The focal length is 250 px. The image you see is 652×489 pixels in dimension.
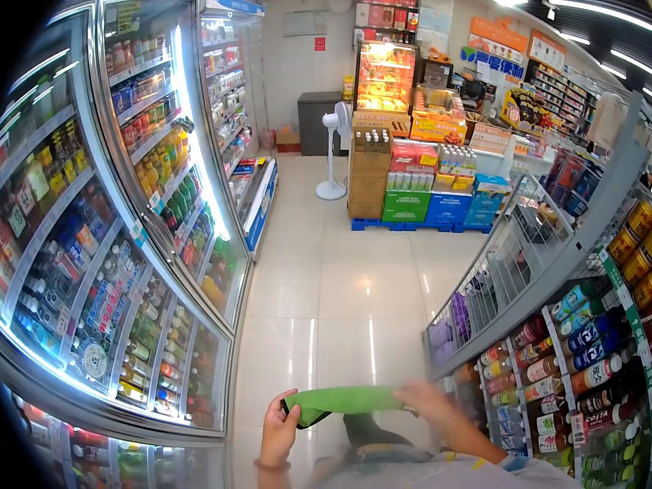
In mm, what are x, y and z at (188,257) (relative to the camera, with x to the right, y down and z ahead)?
(-741, 67, 1195)

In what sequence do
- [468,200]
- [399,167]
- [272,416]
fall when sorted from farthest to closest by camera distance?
[468,200] → [399,167] → [272,416]

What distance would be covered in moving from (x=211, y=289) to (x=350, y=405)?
4.220 feet

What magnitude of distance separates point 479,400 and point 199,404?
1.418 metres

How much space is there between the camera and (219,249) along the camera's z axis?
1681mm

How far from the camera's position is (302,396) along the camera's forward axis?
0.427 metres

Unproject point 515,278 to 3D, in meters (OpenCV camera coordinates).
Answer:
(0.695, 0.129, 0.722)

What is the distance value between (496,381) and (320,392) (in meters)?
0.766

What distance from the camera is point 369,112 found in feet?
5.904

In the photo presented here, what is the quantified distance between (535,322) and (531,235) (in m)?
0.283

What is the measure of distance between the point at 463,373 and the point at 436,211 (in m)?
1.615

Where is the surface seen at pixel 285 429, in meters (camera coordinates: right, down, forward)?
(-0.086, 0.334, 0.361)

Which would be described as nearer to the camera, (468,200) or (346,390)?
(346,390)

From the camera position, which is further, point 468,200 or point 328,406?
point 468,200

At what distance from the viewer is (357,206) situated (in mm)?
2205

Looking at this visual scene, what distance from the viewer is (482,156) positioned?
1.944 metres

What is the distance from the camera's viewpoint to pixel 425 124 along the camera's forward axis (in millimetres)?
1826

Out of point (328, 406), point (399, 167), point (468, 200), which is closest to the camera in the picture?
point (328, 406)

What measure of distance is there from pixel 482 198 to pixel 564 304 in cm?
191.3

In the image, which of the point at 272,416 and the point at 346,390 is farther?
the point at 346,390

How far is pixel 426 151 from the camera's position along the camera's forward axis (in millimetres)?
1868

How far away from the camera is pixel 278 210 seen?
8.868 feet

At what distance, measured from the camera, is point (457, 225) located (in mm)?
2356
